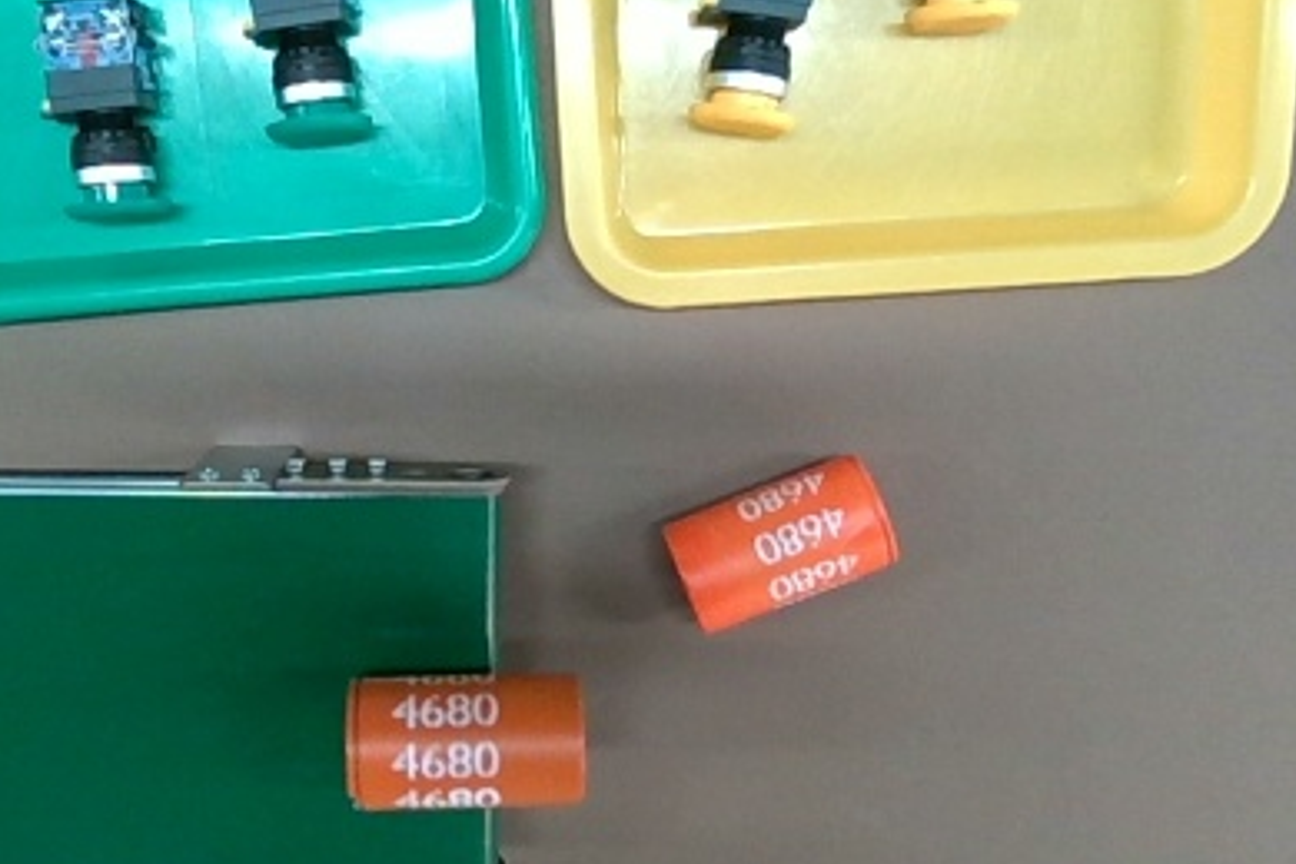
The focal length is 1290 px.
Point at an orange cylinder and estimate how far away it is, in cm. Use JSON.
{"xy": [446, 742], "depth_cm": 42.9}
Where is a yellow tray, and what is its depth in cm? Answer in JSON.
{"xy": [1104, 137], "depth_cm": 48.7}
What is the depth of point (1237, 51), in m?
0.463
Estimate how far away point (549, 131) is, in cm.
48.0
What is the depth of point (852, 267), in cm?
47.5
